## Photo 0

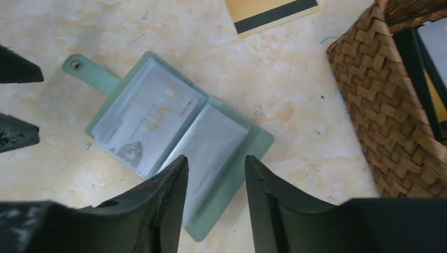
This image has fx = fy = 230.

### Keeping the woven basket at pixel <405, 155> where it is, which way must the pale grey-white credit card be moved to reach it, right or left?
Right

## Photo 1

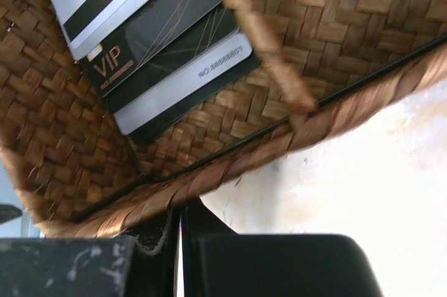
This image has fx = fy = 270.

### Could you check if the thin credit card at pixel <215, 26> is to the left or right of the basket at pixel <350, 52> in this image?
Left

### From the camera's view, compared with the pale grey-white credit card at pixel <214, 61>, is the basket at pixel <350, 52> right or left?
Right

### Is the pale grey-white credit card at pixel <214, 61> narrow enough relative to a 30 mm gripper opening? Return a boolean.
True

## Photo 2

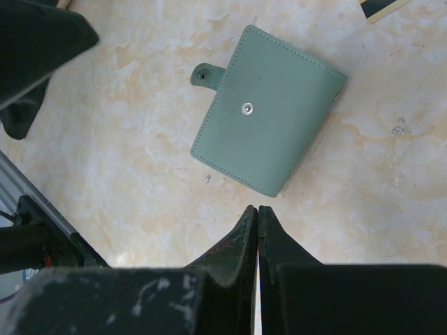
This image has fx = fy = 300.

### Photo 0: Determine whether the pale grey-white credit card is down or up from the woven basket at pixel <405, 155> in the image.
Up

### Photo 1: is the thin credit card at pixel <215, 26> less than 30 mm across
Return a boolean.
True

